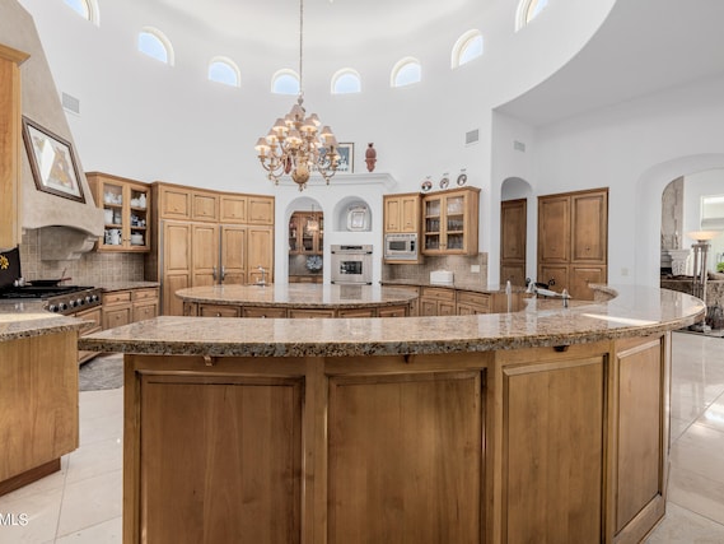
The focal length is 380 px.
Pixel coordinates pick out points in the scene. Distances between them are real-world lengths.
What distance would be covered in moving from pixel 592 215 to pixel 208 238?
6.42 metres

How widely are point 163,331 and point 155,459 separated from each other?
413 millimetres

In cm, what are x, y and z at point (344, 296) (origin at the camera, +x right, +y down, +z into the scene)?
(-19, 26, 404)

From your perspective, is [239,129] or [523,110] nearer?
[523,110]

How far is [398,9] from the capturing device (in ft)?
21.8

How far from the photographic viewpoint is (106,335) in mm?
1160

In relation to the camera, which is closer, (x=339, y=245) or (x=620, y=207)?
(x=620, y=207)

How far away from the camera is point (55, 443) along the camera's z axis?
2.26 m

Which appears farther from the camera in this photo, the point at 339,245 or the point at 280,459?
the point at 339,245

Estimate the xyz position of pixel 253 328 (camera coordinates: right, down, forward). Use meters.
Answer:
(-0.39, 0.20, 1.35)

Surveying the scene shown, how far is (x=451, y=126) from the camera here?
22.6ft

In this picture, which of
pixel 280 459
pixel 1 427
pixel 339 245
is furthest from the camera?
pixel 339 245

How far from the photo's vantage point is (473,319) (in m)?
1.63

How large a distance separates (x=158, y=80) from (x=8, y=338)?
237 inches

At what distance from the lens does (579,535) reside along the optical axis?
156cm

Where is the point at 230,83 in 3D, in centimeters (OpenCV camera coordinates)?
(-258, -370, 742)

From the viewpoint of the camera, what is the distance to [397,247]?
276 inches

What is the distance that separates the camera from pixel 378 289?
468 centimetres

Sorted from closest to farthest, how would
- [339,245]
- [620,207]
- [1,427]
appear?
[1,427]
[620,207]
[339,245]

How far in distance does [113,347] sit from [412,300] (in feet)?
10.5

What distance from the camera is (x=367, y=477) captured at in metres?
1.27

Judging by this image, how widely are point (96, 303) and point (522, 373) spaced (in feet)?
15.5

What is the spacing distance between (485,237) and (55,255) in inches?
237
